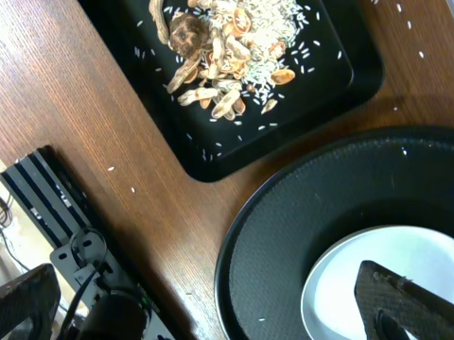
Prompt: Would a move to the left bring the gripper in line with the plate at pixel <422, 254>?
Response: no

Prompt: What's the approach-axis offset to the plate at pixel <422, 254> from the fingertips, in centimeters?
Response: 17.8

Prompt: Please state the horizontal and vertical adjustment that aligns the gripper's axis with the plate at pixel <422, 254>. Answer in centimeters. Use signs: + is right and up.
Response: (22.4, -14.8)

